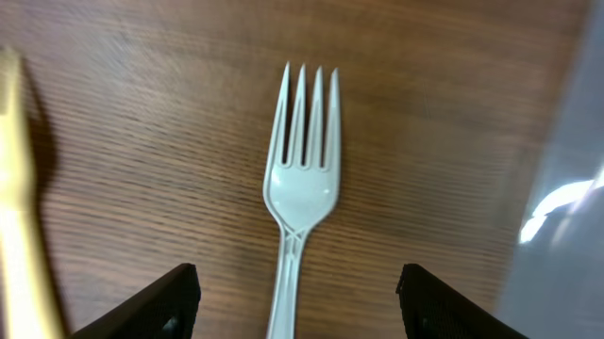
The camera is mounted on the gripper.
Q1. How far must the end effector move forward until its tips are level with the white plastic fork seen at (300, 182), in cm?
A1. roughly 3.5 centimeters

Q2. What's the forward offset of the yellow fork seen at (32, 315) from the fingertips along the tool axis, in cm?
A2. roughly 1.2 centimeters

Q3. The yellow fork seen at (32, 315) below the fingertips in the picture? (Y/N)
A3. Y

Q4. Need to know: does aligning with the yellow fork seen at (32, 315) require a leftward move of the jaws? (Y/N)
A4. Y

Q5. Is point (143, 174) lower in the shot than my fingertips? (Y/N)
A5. N

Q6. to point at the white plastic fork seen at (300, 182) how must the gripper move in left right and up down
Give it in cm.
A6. 0.0 centimeters right, 1.5 centimeters up

